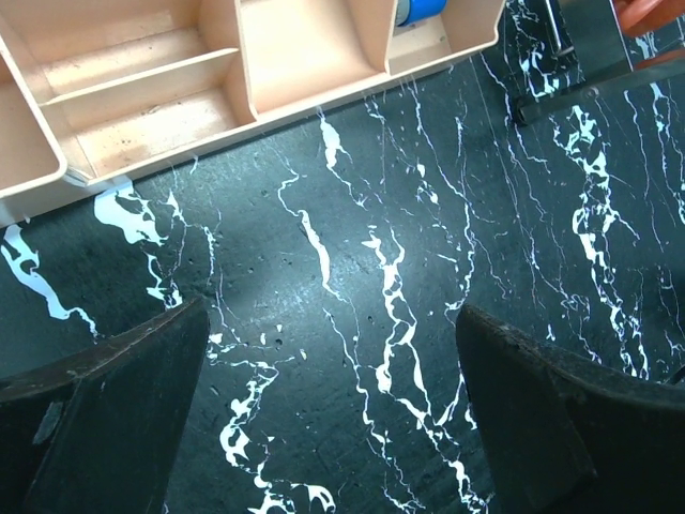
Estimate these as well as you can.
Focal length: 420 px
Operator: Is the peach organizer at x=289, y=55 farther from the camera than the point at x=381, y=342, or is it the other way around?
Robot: the point at x=381, y=342
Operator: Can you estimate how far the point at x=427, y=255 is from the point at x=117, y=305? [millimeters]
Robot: 198 mm
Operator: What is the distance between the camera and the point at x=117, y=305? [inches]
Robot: 8.8 in
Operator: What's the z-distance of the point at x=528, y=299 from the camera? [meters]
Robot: 0.338 m
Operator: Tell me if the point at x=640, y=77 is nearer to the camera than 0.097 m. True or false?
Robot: false
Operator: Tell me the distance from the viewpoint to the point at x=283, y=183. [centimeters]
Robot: 25.3 cm
